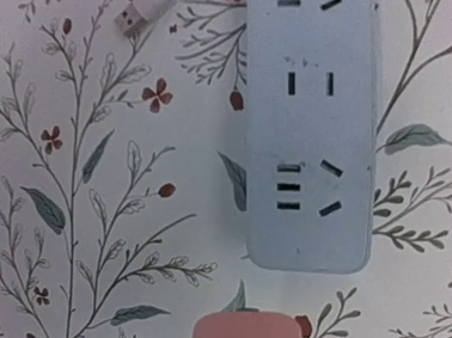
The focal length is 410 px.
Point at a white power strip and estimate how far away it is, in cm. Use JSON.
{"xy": [310, 2], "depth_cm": 12.1}
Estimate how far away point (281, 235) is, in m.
0.141
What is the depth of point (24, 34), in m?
0.179
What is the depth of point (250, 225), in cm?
14.3
